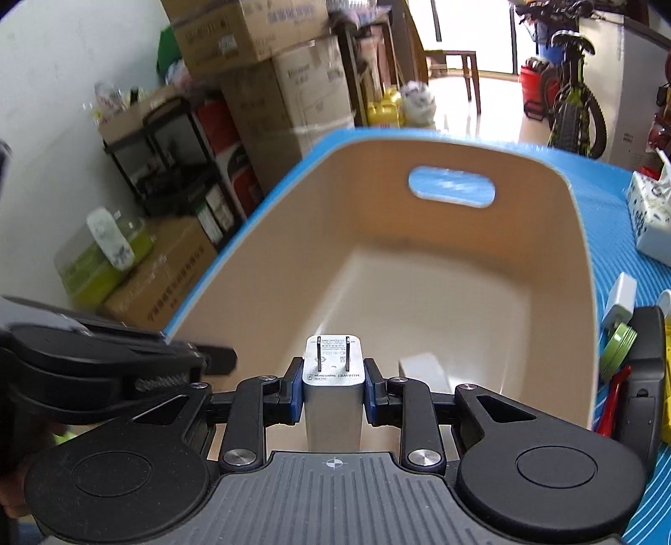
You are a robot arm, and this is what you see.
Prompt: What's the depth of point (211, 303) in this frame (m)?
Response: Depth: 0.18 metres.

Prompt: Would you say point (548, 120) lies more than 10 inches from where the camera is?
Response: yep

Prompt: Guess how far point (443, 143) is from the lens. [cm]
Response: Maybe 23 centimetres.

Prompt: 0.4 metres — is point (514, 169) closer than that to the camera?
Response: yep

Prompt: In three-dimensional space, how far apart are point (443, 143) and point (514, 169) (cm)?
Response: Somewhere around 6 centimetres.

